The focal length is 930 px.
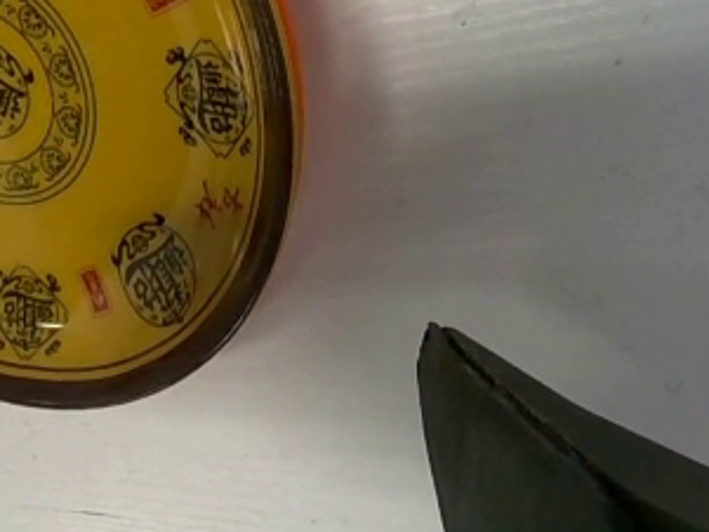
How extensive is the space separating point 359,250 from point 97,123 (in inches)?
2.34

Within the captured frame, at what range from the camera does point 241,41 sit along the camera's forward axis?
0.158 metres

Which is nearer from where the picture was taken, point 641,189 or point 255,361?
point 641,189

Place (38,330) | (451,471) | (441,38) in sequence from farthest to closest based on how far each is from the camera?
1. (38,330)
2. (441,38)
3. (451,471)

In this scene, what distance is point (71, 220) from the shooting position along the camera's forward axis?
196 mm

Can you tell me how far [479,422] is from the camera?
0.122 metres

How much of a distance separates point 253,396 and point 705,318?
0.324 feet

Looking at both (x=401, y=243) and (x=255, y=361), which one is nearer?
(x=401, y=243)

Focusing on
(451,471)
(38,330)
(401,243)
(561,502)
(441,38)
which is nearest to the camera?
(561,502)

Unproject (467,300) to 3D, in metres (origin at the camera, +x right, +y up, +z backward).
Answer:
(0.022, -0.007, -0.191)

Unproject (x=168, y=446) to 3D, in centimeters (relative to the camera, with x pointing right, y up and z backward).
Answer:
(-4.8, -4.7, -23.7)

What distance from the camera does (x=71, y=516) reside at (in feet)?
0.863

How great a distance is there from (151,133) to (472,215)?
64 mm

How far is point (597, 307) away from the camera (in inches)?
7.27

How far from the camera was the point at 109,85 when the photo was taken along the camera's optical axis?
0.581ft

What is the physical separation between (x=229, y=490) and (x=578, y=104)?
133mm

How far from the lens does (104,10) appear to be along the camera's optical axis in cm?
16.9

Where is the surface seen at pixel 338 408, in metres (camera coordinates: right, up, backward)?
(-0.004, -0.033, -0.215)

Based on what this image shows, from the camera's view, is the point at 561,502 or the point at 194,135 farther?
the point at 194,135

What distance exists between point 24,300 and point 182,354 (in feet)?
0.153

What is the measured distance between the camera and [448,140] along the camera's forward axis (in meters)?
0.175

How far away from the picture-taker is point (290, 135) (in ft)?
0.517

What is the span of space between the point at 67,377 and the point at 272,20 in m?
0.102
